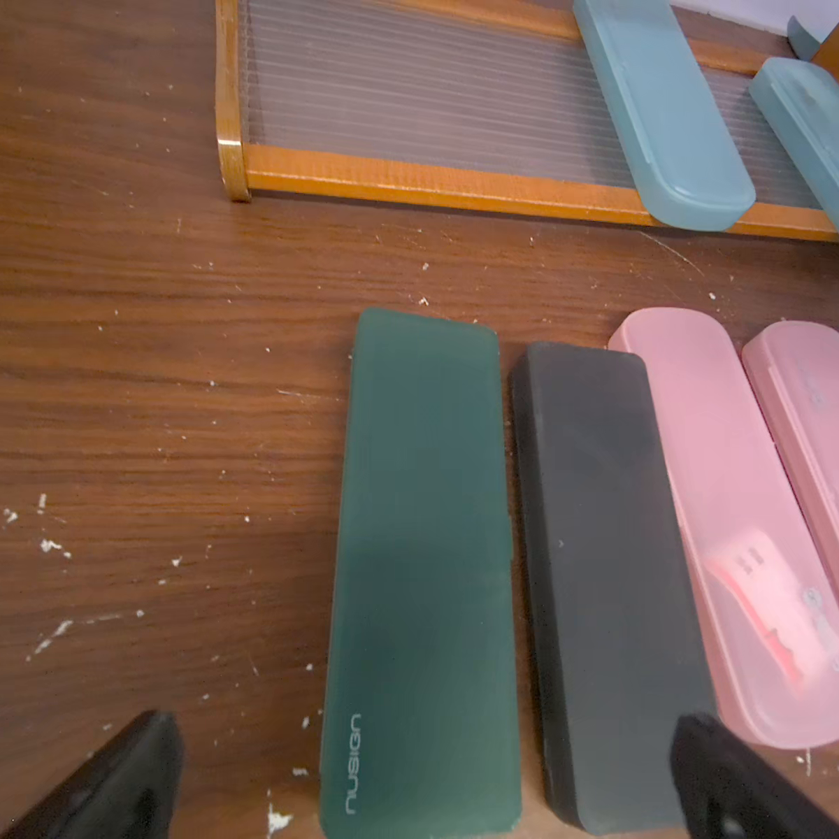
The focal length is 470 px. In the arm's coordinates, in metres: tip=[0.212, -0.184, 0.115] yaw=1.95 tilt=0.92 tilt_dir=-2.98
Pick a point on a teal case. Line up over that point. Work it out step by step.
Teal case: pixel (419, 758)
Spot straight below the gripper: (381, 703)
Error right in the picture: about 0.013 m
Error up in the picture: about -0.016 m
Picture right, in the arm's axes = (cos(yaw), sin(yaw)) = (cos(1.95), sin(1.95)) = (-0.370, 0.929)
Picture up, in the arm's axes = (-sin(yaw), cos(yaw)) = (-0.929, -0.370)
Move = error right * picture right + error up * picture up = 0.013 * (-0.370, 0.929) + (-0.016) * (-0.929, -0.370) = (0.010, 0.018) m
Goal = tip + move = (0.212, -0.184) + (0.010, 0.018) = (0.222, -0.166) m
Distance to move = sqrt(0.010^2 + 0.018^2) = 0.021 m
Already lined up (within 0.02 m)? 0.021 >= 0.02, so no
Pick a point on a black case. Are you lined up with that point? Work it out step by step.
Black case: pixel (624, 674)
Spot straight below the gripper: (381, 703)
Error right in the picture: about 0.096 m
Error up in the picture: about 0.008 m
Picture right, in the arm's axes = (cos(yaw), sin(yaw)) = (cos(1.95), sin(1.95)) = (-0.370, 0.929)
Picture up, in the arm's axes = (-sin(yaw), cos(yaw)) = (-0.929, -0.370)
Move = error right * picture right + error up * picture up = 0.096 * (-0.370, 0.929) + 0.008 * (-0.929, -0.370) = (-0.043, 0.086) m
Goal = tip + move = (0.212, -0.184) + (-0.043, 0.086) = (0.169, -0.098) m
Distance to move = sqrt((-0.043)^2 + 0.086^2) = 0.096 m
Lined up (within 0.02 m)? 0.096 >= 0.02, so no
